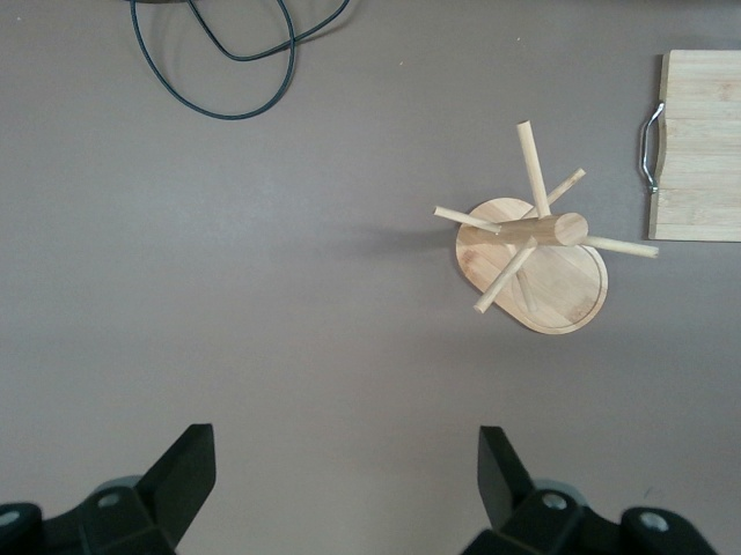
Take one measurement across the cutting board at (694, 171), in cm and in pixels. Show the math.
True span ≈ 23.7 cm
Opposite edges: (694, 51), (694, 239)
Span in the image = 239 − 51 = 188 px
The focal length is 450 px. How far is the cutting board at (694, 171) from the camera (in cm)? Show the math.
Depth = focal length × true span ÷ span in the image = 450 × 23.7 ÷ 188 = 56.7 cm
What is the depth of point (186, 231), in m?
0.622
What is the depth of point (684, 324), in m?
0.610
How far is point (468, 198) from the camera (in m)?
0.605
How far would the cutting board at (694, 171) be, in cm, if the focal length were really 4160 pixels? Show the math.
Depth = focal length × true span ÷ span in the image = 4160 × 23.7 ÷ 188 = 524.4 cm
